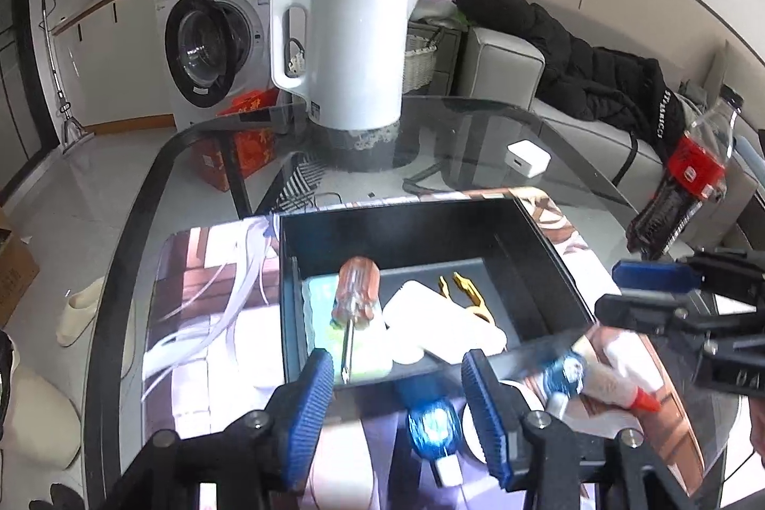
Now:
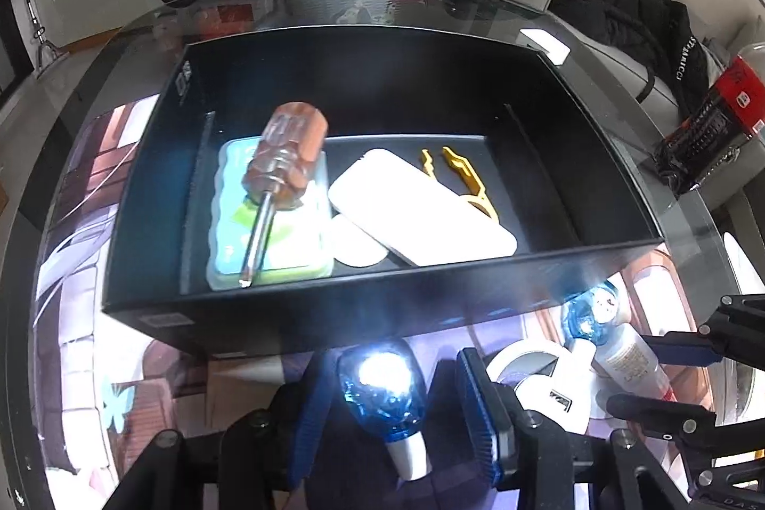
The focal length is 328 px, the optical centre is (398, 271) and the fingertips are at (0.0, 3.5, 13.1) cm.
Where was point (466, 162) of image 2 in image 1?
[470, 282]
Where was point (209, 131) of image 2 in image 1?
[296, 272]
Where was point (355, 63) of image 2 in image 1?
[391, 226]
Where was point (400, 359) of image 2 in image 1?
[445, 410]
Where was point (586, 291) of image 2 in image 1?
[559, 360]
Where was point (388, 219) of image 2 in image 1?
[423, 330]
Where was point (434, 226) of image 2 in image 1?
[452, 332]
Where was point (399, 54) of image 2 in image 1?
[421, 217]
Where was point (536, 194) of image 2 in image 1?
[519, 301]
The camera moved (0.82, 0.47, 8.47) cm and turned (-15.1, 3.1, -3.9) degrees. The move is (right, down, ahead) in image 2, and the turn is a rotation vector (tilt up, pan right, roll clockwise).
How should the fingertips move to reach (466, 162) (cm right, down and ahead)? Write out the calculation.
In image 1: (470, 282)
Lens distortion: too large to triangulate
Estimated depth ≈ 16.7 cm
Right of the camera ≈ 3.7 cm
Down from the camera ≈ -5.9 cm
From the fingertips = (right, down, depth) - fingertips = (3.7, -5.9, 16.7) - (0.0, 3.5, 13.1) = (3.7, -9.4, 3.6) cm
Between the fingers? no
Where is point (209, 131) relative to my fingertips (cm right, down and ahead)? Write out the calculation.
In image 1: (296, 272)
Lens distortion: too large to triangulate
Estimated depth ≈ 12.6 cm
Right of the camera ≈ -8.9 cm
Down from the camera ≈ -6.6 cm
From the fingertips = (right, down, depth) - fingertips = (-8.9, -6.6, 12.6) - (0.0, 3.5, 13.1) = (-8.9, -10.1, -0.5) cm
Between the fingers? no
